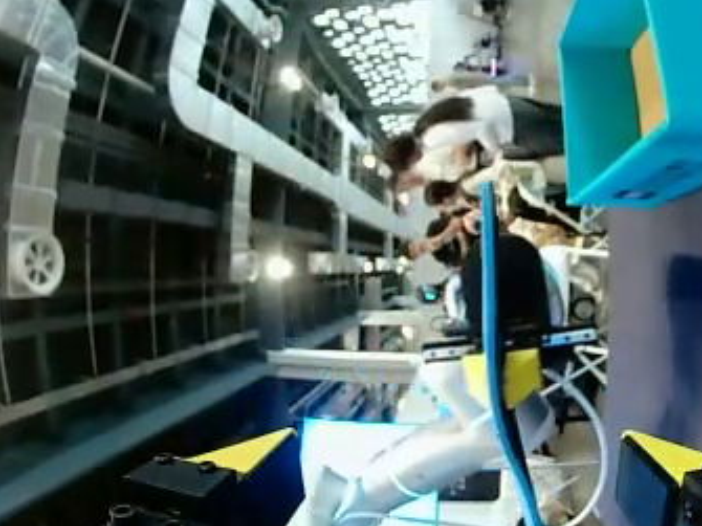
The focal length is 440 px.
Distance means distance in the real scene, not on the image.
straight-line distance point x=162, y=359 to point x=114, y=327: 3.1ft
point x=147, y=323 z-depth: 16.1ft
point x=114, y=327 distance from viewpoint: 14.3ft
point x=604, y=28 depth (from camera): 1.8ft
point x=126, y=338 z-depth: 14.9ft
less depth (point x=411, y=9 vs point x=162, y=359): Point x=162, y=359
